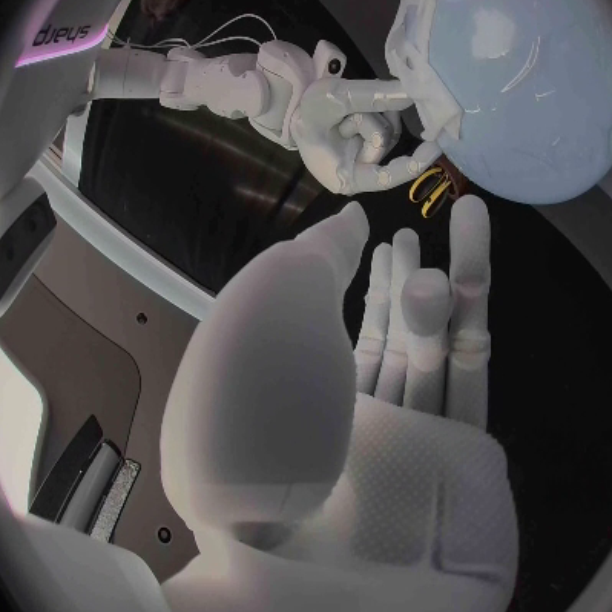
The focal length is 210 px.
The spot at column 158, row 224 is how far from the spot at column 252, row 247?
[A] 0.7 metres [B] 0.4 metres [C] 0.2 metres
Answer: [A]
Is the spot at column 141, row 232 or is the spot at column 181, row 157 the farther one from the camera?
[A] the spot at column 181, row 157 [B] the spot at column 141, row 232
Answer: [B]
What distance is the spot at column 158, row 224 from the camera at?
[A] 5.7 metres [B] 12.1 metres [C] 2.7 metres [D] 1.3 metres
Answer: [D]
